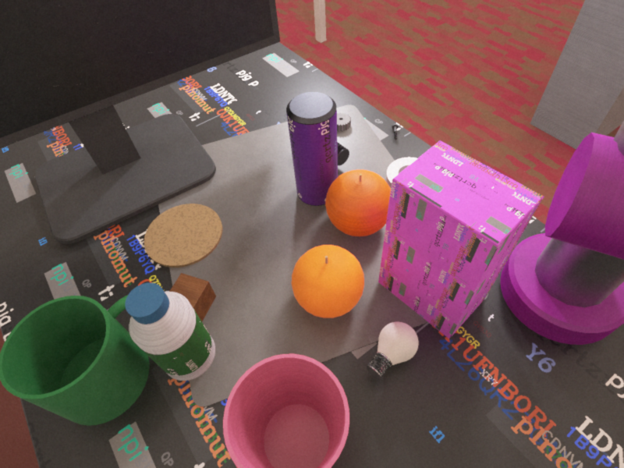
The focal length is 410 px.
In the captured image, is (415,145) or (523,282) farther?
(415,145)

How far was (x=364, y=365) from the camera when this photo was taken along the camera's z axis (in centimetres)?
39.5

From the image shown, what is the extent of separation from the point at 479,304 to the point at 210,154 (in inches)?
15.98

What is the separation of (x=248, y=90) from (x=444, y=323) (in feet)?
1.624

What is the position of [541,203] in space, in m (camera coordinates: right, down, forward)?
(0.918, -0.120, 1.635)

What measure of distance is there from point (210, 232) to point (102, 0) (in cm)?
26.7

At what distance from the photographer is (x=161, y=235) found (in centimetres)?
49.9

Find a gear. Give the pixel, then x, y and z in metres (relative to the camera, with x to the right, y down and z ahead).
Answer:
(343, 122), at (0.046, -0.163, 0.597)

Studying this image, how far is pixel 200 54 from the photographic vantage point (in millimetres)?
516

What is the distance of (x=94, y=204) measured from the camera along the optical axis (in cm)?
53.0

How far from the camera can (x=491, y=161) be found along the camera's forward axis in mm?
1793

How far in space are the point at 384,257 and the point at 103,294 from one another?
0.315m

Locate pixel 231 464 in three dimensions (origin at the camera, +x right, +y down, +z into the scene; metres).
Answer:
(-0.069, 0.197, 0.351)

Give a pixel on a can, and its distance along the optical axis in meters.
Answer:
(313, 145), 0.435 meters

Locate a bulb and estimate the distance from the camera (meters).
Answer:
(393, 348), 0.369 meters

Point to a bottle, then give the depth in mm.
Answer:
[169,331], 330 mm

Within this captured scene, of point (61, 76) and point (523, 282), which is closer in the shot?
point (523, 282)

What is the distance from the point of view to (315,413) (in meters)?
0.368

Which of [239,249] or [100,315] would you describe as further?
[239,249]

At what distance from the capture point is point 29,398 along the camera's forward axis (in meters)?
0.308

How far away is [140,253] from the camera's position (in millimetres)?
492
